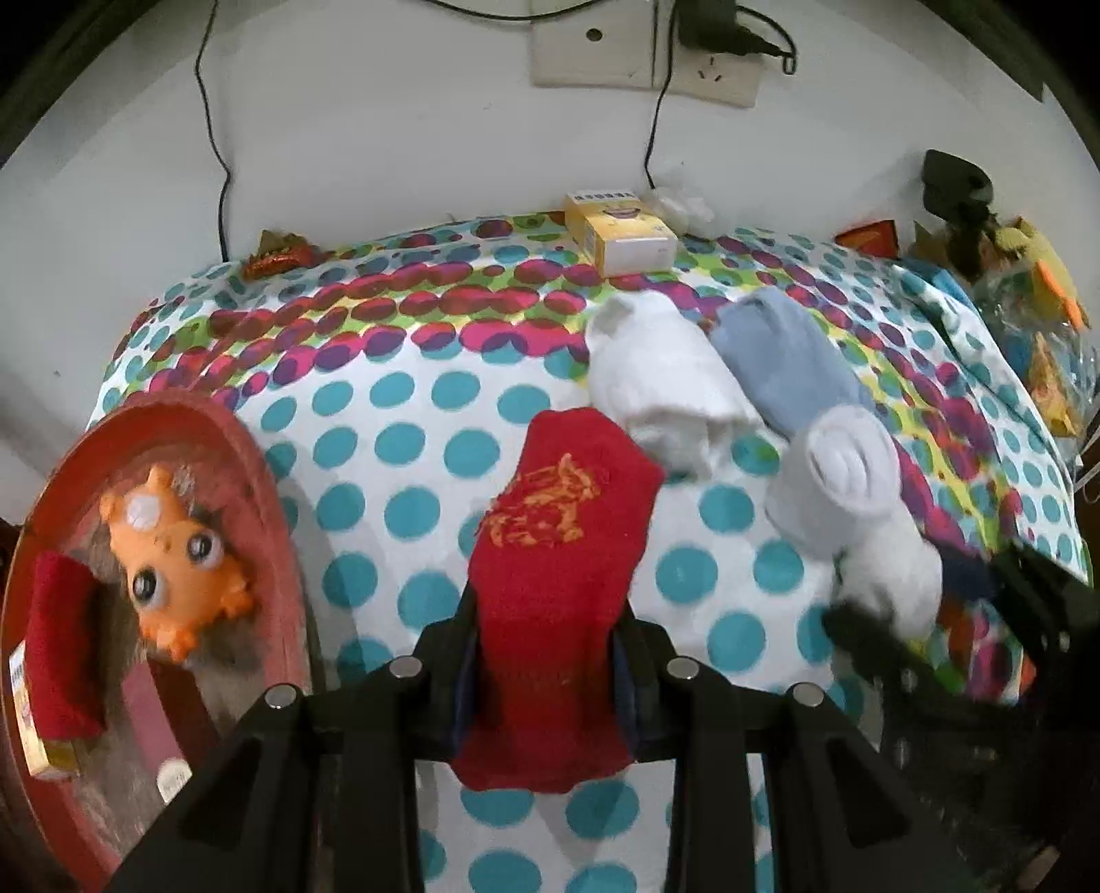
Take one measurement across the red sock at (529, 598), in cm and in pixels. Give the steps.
Physical size ≈ 3.4 cm
Edge pixels: (474, 592), (623, 609)
Size in the image = √((623 − 474)² + (609 − 592)²) = 150 px
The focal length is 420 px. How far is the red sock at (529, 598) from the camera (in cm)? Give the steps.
Distance from the camera = focal length × physical size / size in the image = 420 × 3.4 / 150 = 9.5 cm
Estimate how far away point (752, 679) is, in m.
0.125
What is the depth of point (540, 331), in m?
0.216
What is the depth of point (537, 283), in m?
0.240
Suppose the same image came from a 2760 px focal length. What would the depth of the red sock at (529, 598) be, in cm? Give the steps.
Distance from the camera = focal length × physical size / size in the image = 2760 × 3.4 / 150 = 62.6 cm
